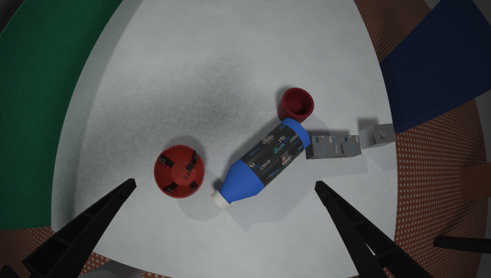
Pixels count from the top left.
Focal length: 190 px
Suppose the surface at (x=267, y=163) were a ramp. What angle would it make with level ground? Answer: 9°
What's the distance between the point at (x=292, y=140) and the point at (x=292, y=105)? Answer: 9.4 cm
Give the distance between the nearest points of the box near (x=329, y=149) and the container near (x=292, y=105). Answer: 2.9 cm
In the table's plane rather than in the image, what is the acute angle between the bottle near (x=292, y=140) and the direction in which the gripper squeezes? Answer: 41°
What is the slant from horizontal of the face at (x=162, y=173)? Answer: 57°
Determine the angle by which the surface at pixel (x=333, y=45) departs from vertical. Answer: 90°
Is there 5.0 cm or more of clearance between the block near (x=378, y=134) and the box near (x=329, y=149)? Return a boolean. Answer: False
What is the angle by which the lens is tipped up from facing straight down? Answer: 15°
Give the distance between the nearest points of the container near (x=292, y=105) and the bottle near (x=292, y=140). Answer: 0.6 cm
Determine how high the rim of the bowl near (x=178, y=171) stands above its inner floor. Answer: 2.9 cm
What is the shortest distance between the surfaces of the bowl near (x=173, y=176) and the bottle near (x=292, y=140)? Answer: 2.0 cm
